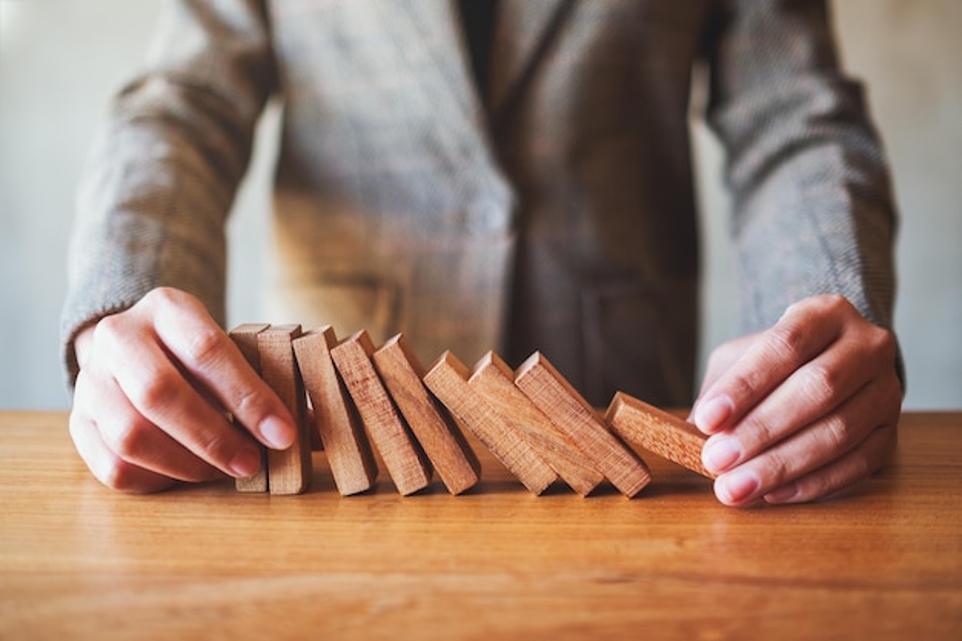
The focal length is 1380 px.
The length of the wooden block at column 334, row 414 is what?
About 7.4 centimetres.

The wooden block at column 334, row 414 is how far from the camera?
About 61.4 centimetres.

